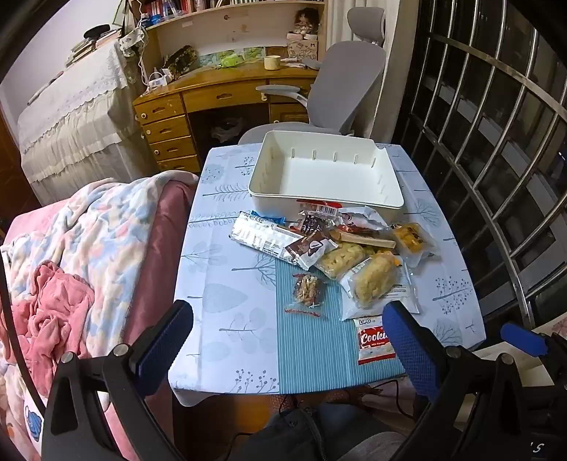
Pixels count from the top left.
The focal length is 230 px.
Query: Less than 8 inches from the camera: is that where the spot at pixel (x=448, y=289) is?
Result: no
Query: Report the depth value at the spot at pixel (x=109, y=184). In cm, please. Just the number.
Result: 76.9
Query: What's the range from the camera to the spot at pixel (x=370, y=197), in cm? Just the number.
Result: 52.6
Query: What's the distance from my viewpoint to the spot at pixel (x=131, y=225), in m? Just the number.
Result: 0.598
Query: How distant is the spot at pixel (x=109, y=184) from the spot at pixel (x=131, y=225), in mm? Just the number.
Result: 388
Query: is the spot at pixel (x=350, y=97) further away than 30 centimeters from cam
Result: yes
